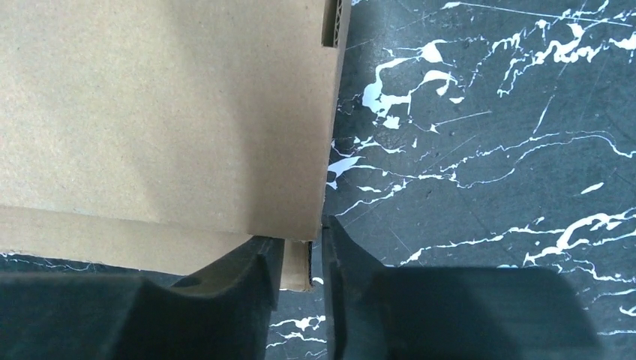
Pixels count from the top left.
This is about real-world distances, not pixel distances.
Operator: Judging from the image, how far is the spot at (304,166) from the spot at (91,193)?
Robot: 7.1 cm
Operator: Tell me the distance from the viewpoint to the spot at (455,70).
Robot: 14.4 cm
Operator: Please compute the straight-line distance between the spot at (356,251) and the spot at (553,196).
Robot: 12.9 cm
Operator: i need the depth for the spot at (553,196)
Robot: 16.5 cm
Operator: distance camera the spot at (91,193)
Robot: 10.6 cm
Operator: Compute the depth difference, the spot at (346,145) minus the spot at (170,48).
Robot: 7.3 cm
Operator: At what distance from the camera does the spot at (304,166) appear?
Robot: 9.9 cm
